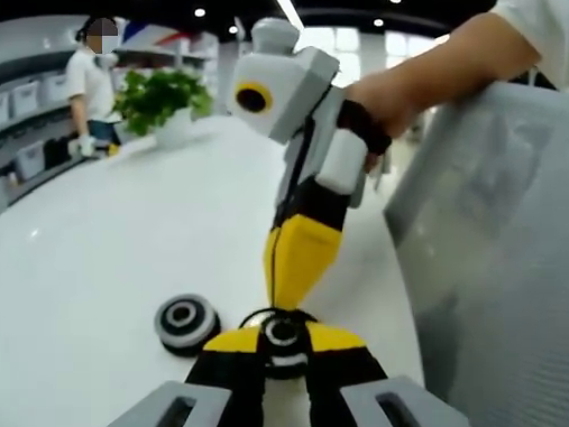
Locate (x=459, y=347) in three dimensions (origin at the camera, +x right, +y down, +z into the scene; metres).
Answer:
(0.130, 0.099, 0.119)

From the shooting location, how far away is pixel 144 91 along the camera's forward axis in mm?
588

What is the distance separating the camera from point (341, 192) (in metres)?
0.12

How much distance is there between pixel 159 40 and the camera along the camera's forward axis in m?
2.62

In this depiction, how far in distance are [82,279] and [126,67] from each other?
335.7cm

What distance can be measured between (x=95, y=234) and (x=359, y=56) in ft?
17.23

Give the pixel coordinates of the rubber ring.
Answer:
[272, 314]

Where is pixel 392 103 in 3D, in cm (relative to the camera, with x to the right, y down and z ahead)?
(9.2, -9.3, 17.2)

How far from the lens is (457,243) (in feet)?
0.55

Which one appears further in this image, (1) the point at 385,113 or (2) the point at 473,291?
(1) the point at 385,113

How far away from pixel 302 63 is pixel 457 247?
0.624ft

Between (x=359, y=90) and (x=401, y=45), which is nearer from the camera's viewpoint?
(x=359, y=90)

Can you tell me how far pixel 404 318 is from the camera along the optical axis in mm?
139

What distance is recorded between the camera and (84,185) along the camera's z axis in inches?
18.88

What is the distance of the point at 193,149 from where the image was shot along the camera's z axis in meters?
0.66

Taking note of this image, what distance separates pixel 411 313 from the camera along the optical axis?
14.2cm

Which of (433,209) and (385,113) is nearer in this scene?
(385,113)

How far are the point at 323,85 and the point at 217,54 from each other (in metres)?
4.96
